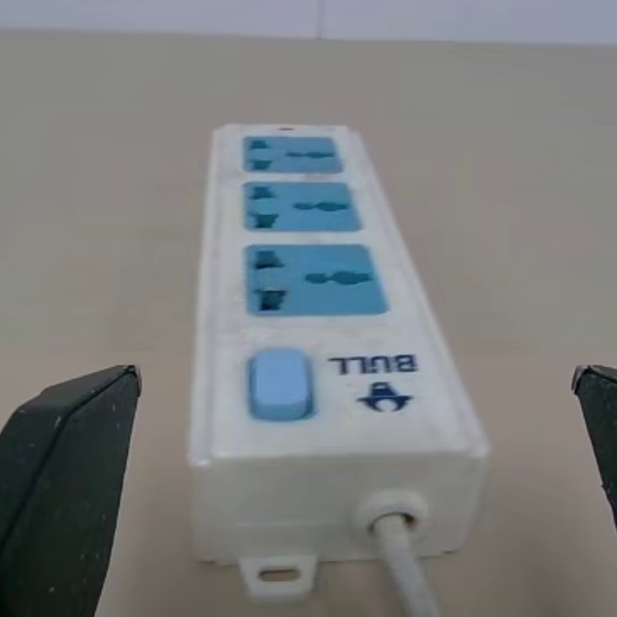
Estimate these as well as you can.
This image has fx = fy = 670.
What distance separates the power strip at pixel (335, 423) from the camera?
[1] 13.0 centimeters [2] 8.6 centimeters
1
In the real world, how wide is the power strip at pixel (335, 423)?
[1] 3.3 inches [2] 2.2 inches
2
